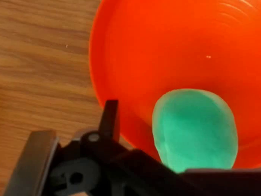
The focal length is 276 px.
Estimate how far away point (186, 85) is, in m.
0.232
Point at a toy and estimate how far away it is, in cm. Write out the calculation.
Pixel: (195, 131)
Opposite edges: (153, 132), (235, 126)
Size in the image = √((235 − 153)² + (132 − 126)²) = 82 px
Physical size ≈ 5.7 cm
Distance = focal length × physical size ÷ size in the image = 276 × 5.7 ÷ 82 = 19.2 cm
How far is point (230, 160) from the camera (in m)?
0.179
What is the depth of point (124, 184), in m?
0.091
